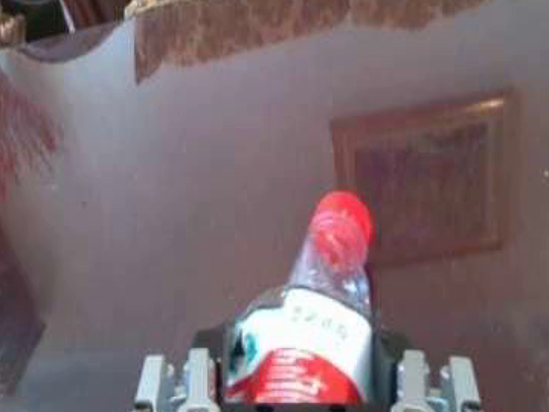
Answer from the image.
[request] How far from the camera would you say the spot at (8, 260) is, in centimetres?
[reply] The distance from the camera to the spot at (8, 260) is 37.8 cm.
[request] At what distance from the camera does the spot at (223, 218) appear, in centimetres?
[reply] From the lens, the spot at (223, 218) is about 35.7 cm away.
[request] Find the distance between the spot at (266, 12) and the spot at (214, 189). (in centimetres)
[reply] A string stretched from the spot at (266, 12) to the spot at (214, 189) would measure 32.8 cm.
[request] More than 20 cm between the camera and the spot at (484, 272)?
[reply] yes
